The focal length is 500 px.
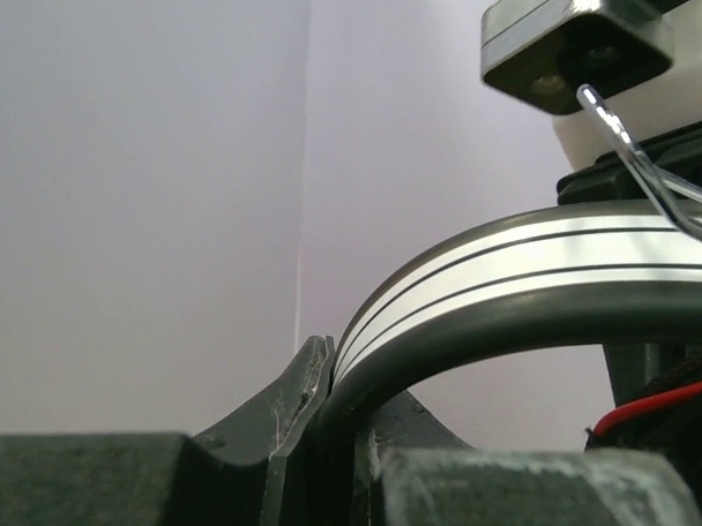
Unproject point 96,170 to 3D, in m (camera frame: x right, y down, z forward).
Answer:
(-0.269, -0.099, 0.536)

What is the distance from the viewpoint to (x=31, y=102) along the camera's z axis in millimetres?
470

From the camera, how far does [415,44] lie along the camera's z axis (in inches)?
29.21

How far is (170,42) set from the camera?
59.3 cm

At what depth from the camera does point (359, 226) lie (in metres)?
0.828

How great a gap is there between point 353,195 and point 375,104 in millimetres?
149

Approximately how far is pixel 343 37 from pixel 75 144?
1.518 ft

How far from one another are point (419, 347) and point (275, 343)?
81.8 centimetres

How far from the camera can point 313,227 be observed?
873 millimetres

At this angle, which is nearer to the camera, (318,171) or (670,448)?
(670,448)

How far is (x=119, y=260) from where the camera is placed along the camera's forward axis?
1.895 feet

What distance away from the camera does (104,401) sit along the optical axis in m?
0.589

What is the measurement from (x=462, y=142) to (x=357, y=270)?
270 millimetres

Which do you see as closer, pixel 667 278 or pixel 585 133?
pixel 667 278

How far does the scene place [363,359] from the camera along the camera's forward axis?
0.268ft

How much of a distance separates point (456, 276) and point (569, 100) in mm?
94

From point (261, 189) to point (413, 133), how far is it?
252mm

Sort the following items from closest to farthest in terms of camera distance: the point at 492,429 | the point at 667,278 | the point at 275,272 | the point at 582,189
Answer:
the point at 667,278 → the point at 582,189 → the point at 492,429 → the point at 275,272

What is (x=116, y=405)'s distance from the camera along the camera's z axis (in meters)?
0.602

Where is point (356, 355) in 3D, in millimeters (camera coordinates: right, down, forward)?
(1, 16, 86)

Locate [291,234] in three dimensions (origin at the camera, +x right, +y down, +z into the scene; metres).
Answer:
(-0.102, -0.049, 0.866)

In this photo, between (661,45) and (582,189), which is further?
(582,189)

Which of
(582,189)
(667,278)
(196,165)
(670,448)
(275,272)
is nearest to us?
(667,278)
